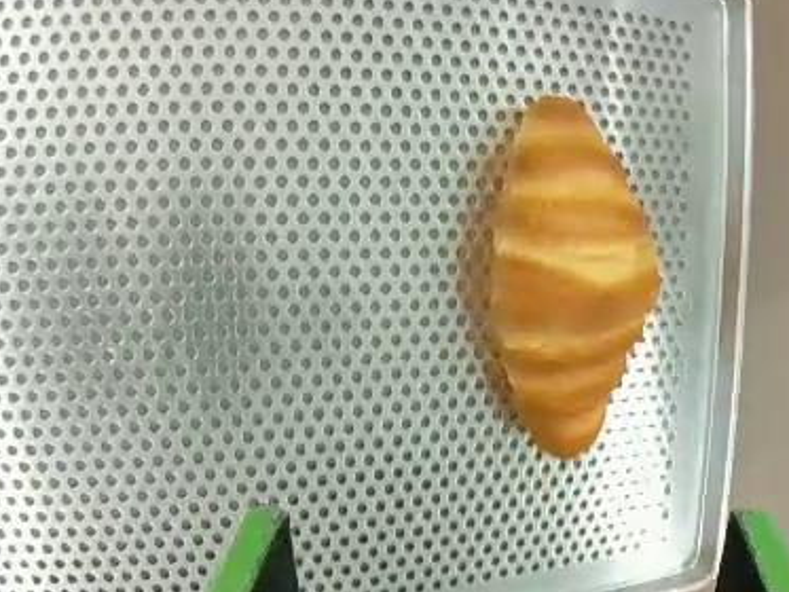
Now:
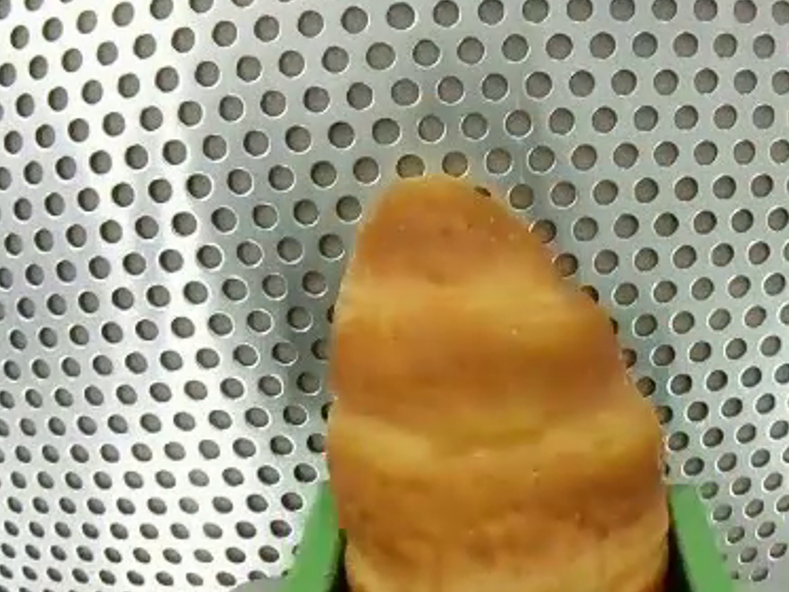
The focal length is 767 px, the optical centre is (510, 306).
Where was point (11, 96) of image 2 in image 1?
[339, 32]
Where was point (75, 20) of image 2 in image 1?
[382, 4]
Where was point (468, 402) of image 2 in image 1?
[594, 166]
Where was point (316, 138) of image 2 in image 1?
[491, 82]
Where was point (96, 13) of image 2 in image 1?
[394, 4]
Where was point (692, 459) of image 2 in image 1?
hidden
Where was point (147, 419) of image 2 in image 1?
[379, 216]
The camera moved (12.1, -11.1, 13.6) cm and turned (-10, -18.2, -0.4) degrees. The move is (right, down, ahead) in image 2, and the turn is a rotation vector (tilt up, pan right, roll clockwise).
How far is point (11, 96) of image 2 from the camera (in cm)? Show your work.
Match in image 1: (339, 32)
Lens distortion: too large to triangulate
Estimated depth ~ 12.7 cm
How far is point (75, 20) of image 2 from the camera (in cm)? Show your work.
Match in image 1: (382, 4)
Lens distortion: too large to triangulate
Estimated depth ~ 12.4 cm
